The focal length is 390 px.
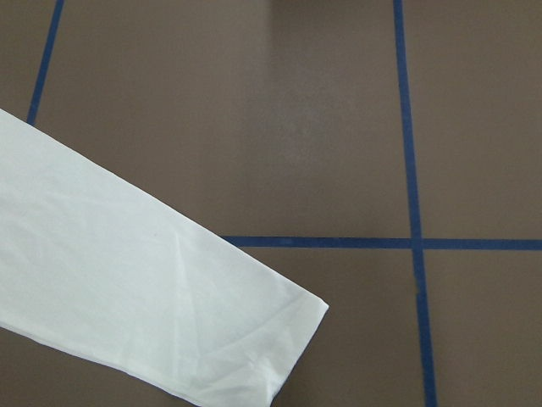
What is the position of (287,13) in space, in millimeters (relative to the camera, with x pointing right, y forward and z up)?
(18, 444, 214)

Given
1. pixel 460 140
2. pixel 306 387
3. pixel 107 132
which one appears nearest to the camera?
pixel 306 387

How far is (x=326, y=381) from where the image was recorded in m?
0.332

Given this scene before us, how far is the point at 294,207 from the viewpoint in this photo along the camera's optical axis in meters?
0.377

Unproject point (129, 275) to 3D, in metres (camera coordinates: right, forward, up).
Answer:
(-0.133, 0.365, -0.069)

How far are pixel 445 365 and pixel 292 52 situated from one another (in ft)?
1.118

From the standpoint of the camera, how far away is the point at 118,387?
1.112 feet

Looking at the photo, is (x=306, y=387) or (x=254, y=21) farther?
(x=254, y=21)

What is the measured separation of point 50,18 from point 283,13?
0.903ft

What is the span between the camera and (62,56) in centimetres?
44.4

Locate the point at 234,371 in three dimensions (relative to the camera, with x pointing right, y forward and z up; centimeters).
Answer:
(-3.2, 33.5, -14.5)

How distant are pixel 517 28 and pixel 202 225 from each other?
395mm

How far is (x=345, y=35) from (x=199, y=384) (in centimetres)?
38.0

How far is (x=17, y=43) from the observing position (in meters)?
0.453

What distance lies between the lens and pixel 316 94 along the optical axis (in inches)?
16.18

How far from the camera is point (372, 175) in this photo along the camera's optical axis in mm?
382

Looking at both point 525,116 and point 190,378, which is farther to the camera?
point 525,116

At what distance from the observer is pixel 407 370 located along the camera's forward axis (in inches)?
13.01

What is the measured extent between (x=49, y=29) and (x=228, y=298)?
0.378 m

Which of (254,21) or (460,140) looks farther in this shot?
(254,21)

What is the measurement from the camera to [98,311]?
35.7 cm

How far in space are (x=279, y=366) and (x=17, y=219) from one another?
0.957ft

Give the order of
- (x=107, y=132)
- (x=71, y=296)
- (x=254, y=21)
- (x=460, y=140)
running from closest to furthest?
1. (x=71, y=296)
2. (x=460, y=140)
3. (x=107, y=132)
4. (x=254, y=21)
